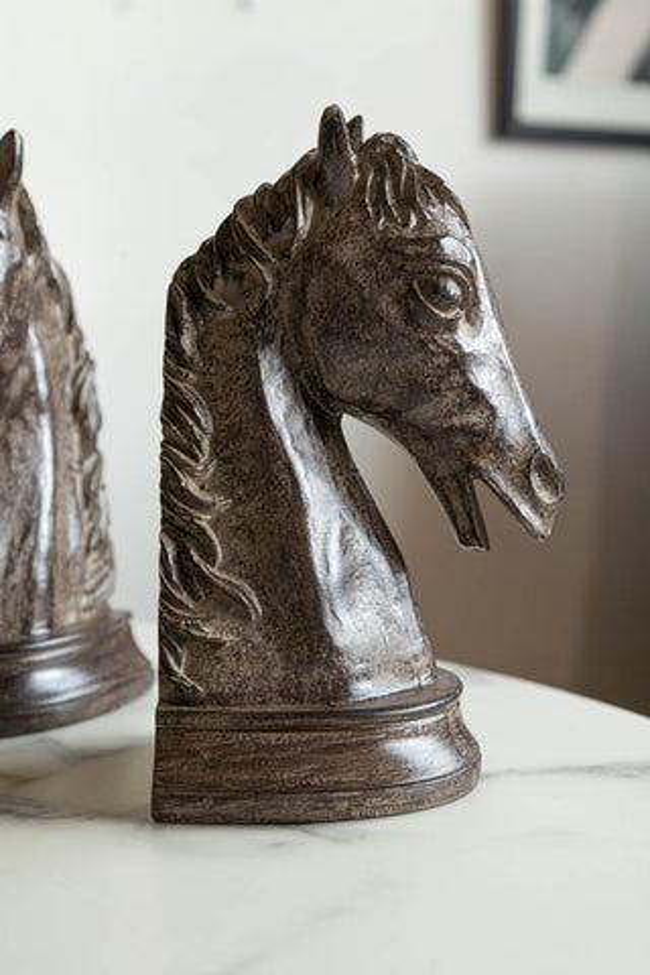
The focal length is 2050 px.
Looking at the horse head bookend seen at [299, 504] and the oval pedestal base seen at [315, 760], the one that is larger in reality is the horse head bookend.
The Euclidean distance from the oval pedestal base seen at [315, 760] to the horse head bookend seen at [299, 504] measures 8.8 centimeters.
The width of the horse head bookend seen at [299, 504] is 13.2 centimeters.
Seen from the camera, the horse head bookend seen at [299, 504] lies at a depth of 70.6 centimeters.
